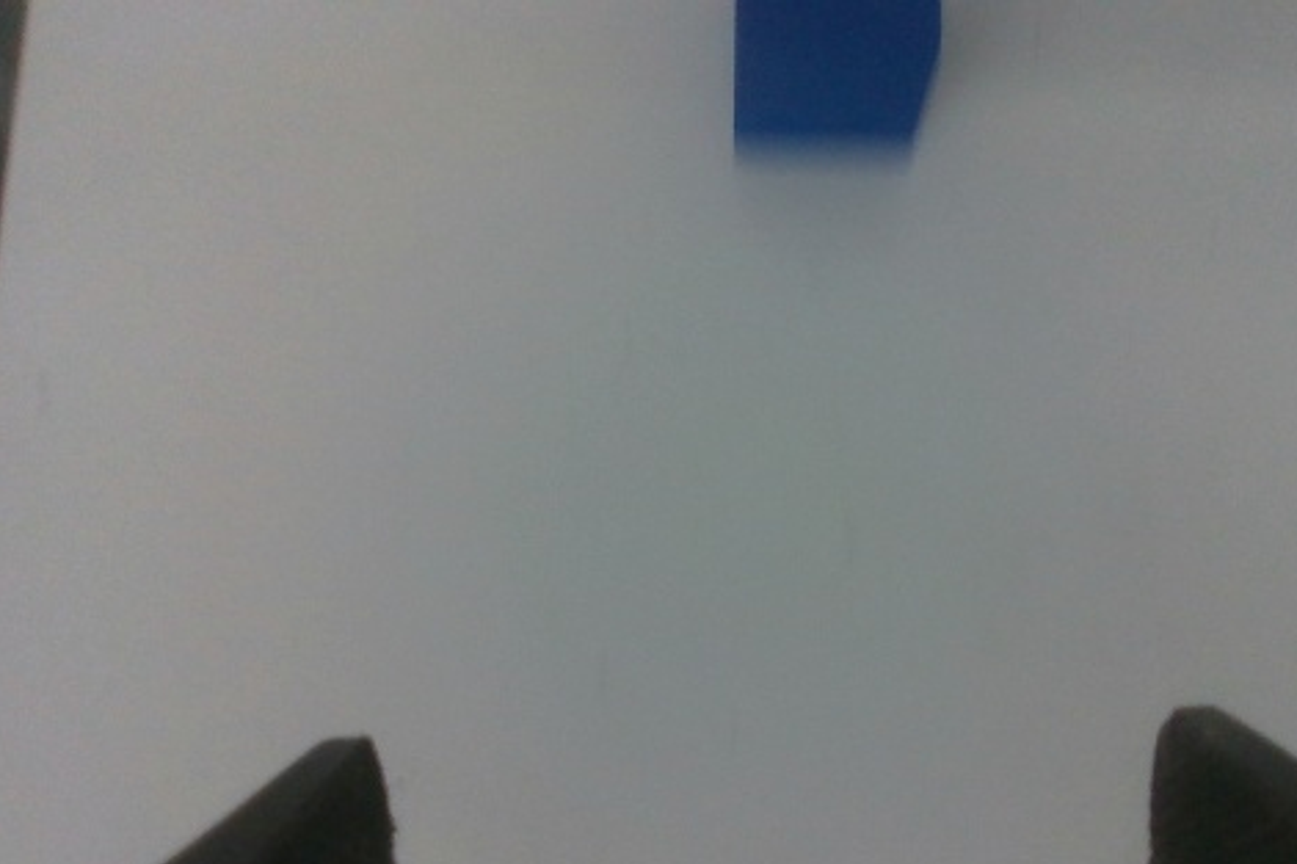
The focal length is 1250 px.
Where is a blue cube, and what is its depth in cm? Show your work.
Location: (832, 70)
Opposite edges: (735, 75), (934, 75)
Apparent size = 934 - 735 = 199 px
True size: about 4.9 cm
Depth = focal length * true size / apparent size = 1250 * 4.9 / 199 = 30.8 cm
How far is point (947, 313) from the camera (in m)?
0.34
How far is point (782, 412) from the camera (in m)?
0.34
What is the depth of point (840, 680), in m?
0.32
